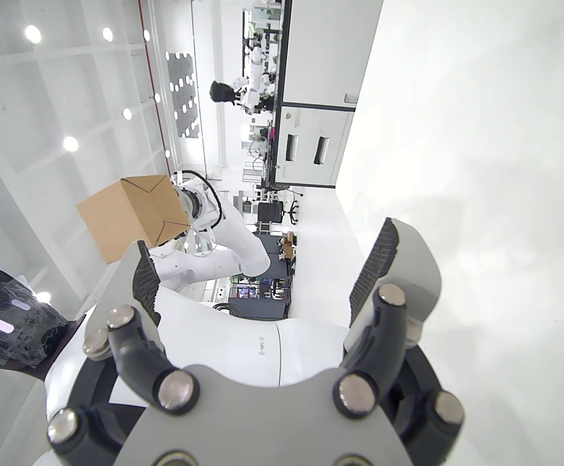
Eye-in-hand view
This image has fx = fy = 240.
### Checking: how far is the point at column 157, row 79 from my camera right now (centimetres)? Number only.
538

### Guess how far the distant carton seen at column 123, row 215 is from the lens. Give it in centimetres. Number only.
25

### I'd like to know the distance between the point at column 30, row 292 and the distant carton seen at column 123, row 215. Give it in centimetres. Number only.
41

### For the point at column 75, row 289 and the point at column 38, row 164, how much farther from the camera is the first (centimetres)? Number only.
76

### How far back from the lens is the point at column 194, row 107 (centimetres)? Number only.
604

